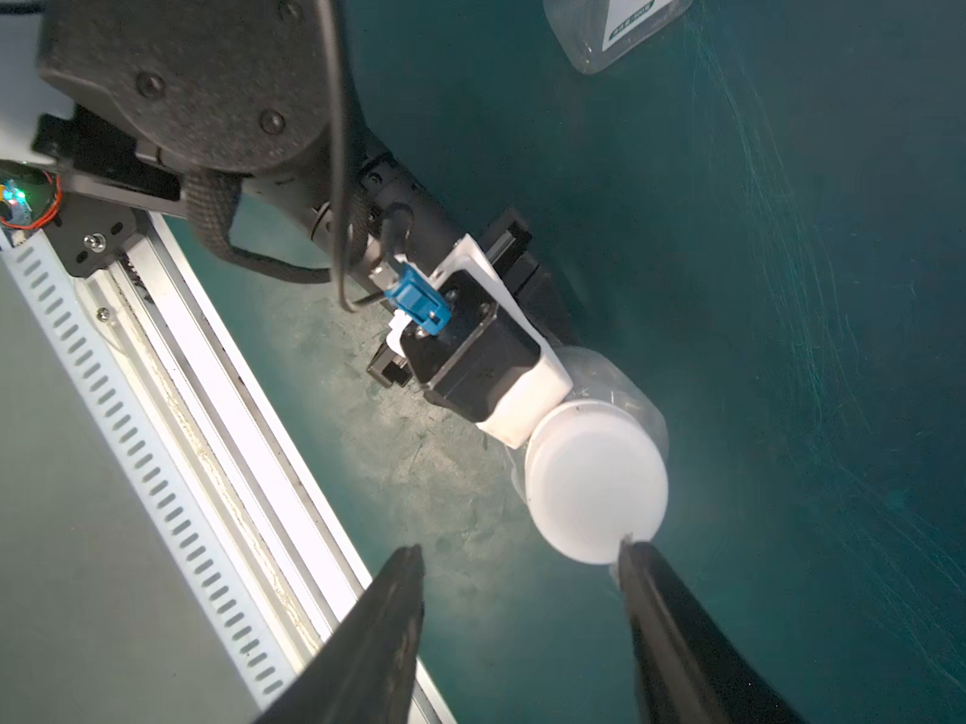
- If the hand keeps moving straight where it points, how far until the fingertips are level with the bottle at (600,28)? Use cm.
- 22.1 cm
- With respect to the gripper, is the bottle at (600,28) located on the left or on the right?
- Right
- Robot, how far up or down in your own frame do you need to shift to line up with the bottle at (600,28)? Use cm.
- Up 13.3 cm
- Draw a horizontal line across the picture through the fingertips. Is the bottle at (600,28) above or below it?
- Above
